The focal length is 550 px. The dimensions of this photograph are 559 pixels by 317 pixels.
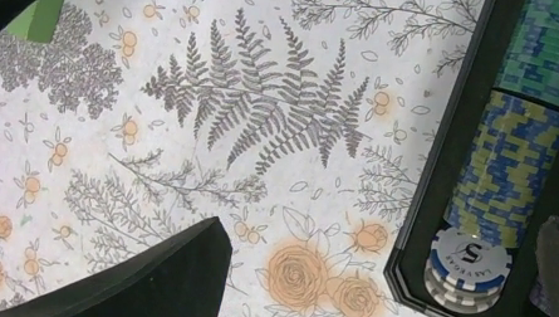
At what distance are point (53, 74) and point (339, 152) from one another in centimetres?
22.1

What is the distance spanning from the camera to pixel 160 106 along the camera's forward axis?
0.386 m

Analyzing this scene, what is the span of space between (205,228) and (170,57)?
26.2 centimetres

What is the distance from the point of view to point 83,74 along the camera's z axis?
41.1 cm

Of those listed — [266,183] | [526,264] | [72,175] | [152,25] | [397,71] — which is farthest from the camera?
[72,175]

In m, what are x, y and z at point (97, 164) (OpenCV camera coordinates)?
(-0.124, 0.004, 0.409)

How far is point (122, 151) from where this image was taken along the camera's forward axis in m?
0.400

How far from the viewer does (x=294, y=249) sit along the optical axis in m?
0.349

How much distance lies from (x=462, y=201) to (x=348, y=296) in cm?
12.1

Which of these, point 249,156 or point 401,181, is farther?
point 249,156

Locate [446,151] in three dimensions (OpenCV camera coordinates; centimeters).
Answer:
(8.2, -0.3, 25.8)

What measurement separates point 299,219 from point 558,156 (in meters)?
0.166

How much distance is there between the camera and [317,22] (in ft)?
1.101

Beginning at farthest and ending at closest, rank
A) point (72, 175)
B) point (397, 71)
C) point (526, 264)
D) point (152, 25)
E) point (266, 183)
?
1. point (72, 175)
2. point (152, 25)
3. point (266, 183)
4. point (397, 71)
5. point (526, 264)

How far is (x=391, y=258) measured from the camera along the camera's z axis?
0.879 ft

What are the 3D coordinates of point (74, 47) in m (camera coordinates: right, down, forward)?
(-0.140, -0.078, 0.413)

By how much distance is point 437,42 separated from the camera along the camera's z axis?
30.5cm

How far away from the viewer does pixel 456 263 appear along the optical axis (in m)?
0.250

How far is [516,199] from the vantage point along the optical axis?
0.230m

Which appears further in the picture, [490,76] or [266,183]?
[266,183]

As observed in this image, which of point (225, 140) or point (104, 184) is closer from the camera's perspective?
point (225, 140)

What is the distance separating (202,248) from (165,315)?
0.079 feet
